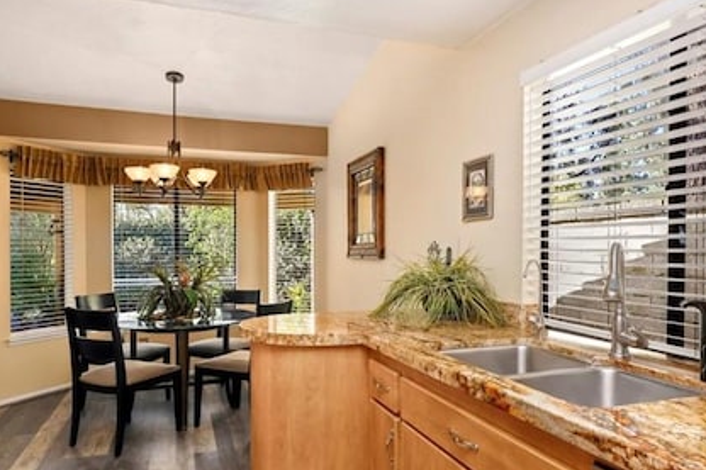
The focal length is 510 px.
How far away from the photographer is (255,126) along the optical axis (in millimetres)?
4769

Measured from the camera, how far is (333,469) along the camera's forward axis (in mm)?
2084

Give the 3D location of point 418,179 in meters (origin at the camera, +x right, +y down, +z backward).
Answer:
(0.40, -0.35, -3.17)

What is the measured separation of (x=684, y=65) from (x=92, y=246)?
196 inches

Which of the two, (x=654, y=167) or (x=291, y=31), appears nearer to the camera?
(x=654, y=167)

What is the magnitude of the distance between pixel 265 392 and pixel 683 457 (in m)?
1.60

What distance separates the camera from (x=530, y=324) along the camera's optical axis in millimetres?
2185

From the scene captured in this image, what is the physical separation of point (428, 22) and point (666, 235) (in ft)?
4.55

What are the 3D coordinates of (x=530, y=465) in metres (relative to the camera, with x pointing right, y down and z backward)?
(0.41, 0.53, -1.18)

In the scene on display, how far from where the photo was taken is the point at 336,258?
15.3 ft

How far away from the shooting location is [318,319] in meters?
2.49

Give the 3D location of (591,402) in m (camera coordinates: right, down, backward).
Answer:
(0.73, 0.52, -1.57)

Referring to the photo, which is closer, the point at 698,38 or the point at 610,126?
the point at 698,38

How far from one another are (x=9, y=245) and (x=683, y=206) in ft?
15.8

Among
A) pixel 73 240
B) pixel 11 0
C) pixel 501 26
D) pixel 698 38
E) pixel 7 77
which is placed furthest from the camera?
pixel 73 240

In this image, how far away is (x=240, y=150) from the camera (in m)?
4.69

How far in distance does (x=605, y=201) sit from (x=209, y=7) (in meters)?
1.84

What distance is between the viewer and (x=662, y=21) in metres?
1.63

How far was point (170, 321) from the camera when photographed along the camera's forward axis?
3.74 meters

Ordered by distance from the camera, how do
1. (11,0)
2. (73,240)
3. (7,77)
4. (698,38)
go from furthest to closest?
(73,240) > (7,77) > (11,0) > (698,38)

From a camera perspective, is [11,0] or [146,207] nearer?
[11,0]

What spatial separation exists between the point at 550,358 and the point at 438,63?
1843 millimetres

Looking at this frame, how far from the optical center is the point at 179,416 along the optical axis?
3.58 m
